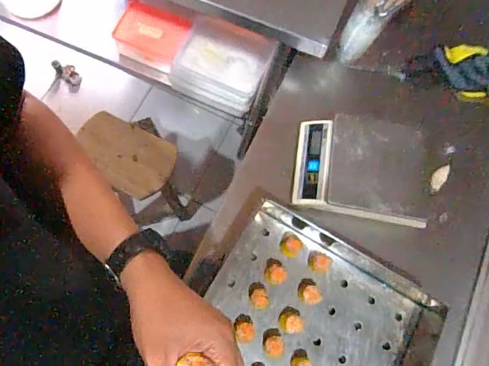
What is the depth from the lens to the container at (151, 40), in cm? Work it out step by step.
Edges: (118, 21), (182, 48)
Actual span parallel to the image plane: about 23.3 cm
Span in pixels = sqrt((182 - 118)^2 + (48 - 21)^2) = 69 px
Focal length: about 380 px
Depth = focal length * actual span / span in pixels = 380 * 23.3 / 69 = 128.3 cm
